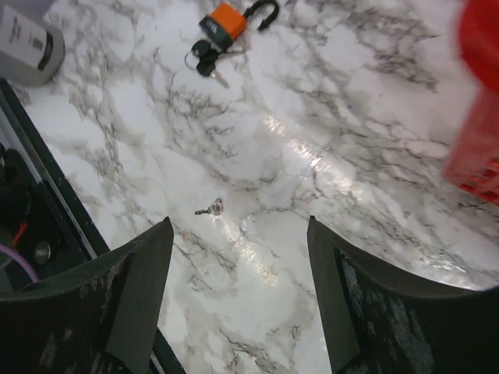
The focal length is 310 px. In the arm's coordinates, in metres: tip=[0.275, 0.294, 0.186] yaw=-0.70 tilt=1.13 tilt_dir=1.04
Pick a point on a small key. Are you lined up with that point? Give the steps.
Small key: pixel (207, 69)
Going straight down, the gripper lands at: (302, 244)
Error right in the image ≈ -0.103 m
Error up in the image ≈ 0.211 m
Image right, in the arm's axes = (cos(yaw), sin(yaw)) = (cos(-0.70), sin(-0.70)) = (0.765, -0.644)
Image up, in the arm's axes = (-sin(yaw), cos(yaw)) = (0.644, 0.765)
Move = error right × image right + error up × image up = -0.103 × (0.765, -0.644) + 0.211 × (0.644, 0.765) = (0.057, 0.228) m
Target = tip + move = (0.275, 0.294) + (0.057, 0.228) = (0.332, 0.522) m
Distance to move = √(0.057² + 0.228²) = 0.235 m
Lined up (within 0.02 m)? 0.235 ≥ 0.02, so no
